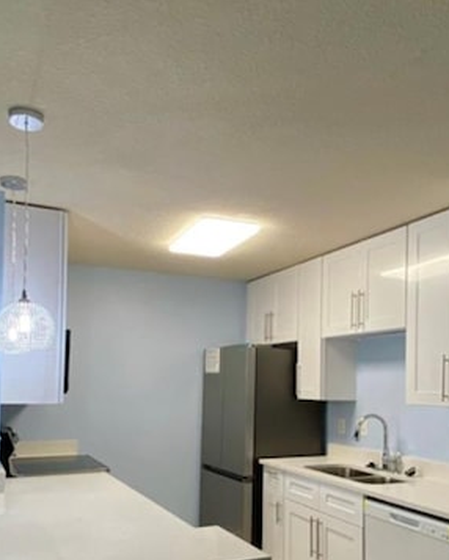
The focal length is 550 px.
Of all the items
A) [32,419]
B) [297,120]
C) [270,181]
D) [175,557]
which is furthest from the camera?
[32,419]

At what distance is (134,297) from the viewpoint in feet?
15.4

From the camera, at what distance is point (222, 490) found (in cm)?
421

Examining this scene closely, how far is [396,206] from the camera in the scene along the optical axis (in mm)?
3034

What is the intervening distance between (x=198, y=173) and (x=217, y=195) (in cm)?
29

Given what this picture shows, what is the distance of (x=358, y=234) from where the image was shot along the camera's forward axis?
3.57 m

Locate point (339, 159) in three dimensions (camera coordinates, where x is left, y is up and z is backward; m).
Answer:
(-0.48, 0.47, -2.44)

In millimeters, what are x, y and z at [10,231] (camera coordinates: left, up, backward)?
(1126, 226, -2998)

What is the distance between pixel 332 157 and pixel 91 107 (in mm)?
981

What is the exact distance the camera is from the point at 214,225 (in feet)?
11.1

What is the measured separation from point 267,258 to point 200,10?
8.91ft

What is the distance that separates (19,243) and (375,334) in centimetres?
234

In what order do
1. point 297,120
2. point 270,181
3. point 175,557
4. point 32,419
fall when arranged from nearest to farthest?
1. point 175,557
2. point 297,120
3. point 270,181
4. point 32,419

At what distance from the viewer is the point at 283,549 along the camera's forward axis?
3592 millimetres

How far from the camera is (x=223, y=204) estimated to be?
3.03 m

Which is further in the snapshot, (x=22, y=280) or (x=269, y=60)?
(x=22, y=280)

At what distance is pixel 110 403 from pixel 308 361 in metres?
1.66

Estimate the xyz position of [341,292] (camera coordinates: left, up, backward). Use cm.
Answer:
(-79, -12, -381)

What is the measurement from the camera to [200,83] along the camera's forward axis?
6.23 feet

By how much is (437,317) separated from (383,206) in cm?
66

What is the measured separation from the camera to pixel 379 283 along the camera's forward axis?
3477 millimetres

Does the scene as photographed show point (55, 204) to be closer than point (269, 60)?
No

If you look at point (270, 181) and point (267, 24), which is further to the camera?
point (270, 181)
